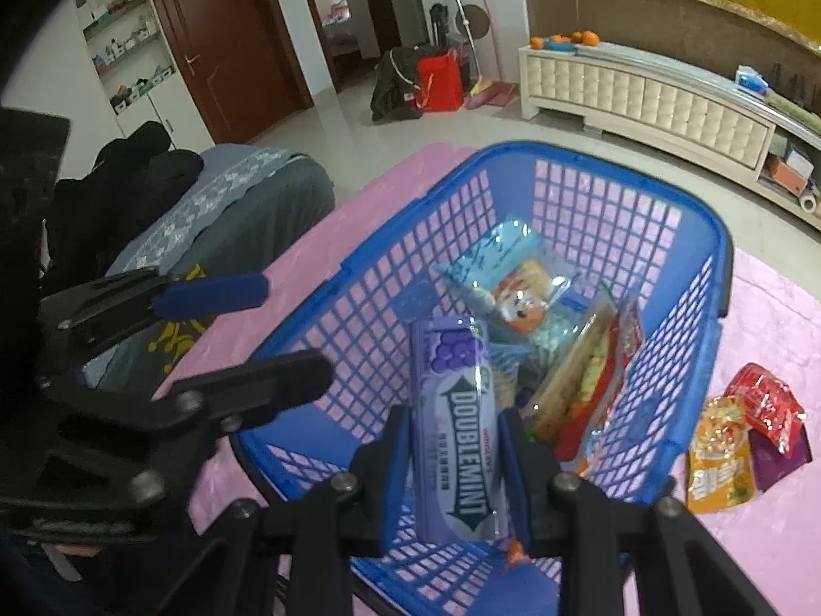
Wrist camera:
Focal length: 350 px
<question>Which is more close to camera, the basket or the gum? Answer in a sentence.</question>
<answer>From the camera's viewpoint, the closer of the basket and the gum is the gum.</answer>
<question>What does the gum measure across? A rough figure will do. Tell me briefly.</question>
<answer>Edge to edge, the gum spans 3 cm.</answer>
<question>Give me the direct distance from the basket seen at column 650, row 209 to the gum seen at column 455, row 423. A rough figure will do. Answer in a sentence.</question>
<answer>Measured point to point, the basket and the gum are 19 cm apart.</answer>
